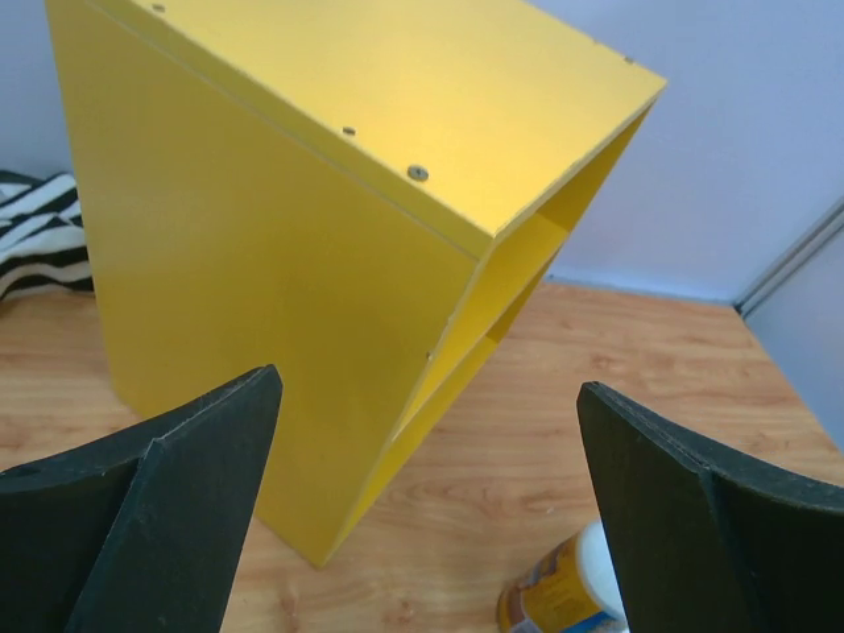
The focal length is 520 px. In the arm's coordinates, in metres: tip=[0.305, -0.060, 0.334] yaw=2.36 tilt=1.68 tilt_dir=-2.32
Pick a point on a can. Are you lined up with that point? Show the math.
Can: pixel (570, 594)
Going straight down, the gripper lands: below the picture
Error right in the picture ≈ 0.168 m
Error up in the picture ≈ 0.030 m
Picture right, in the arm's axes = (cos(yaw), sin(yaw)) = (cos(2.36), sin(2.36)) = (-0.710, 0.704)
Picture up, in the arm's axes = (-sin(yaw), cos(yaw)) = (-0.704, -0.710)
Move = error right × picture right + error up × picture up = 0.168 × (-0.710, 0.704) + 0.030 × (-0.704, -0.710) = (-0.140, 0.097) m
Goal = tip + move = (0.305, -0.060) + (-0.140, 0.097) = (0.165, 0.037) m
Distance to move = √((-0.140)² + 0.097²) = 0.170 m
Lined up (within 0.02 m)? 0.170 ≥ 0.02, so no
